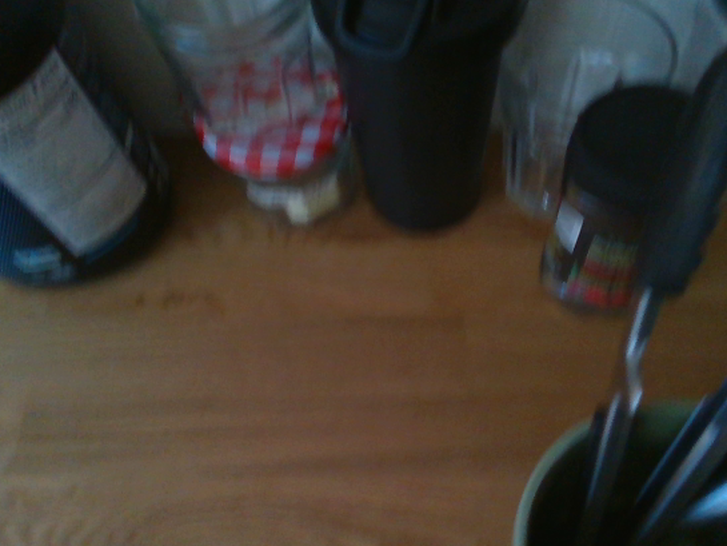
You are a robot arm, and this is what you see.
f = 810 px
What is the depth value of point (71, 314) (centimetres)?
Answer: 48.1 cm.
Range to point (310, 224) (centimetres)?
Answer: 48.7 cm.
What distance separates point (644, 184) from the camera (centimetres)?
Answer: 31.8 cm.
So how far is point (310, 224) from point (78, 194) (centimetres)?
Answer: 13.6 cm.
Distance, point (0, 232) to point (644, 184) (centimetres)?
Answer: 30.2 cm.
is point (79, 366) closer than 20 cm to the camera
Answer: No.
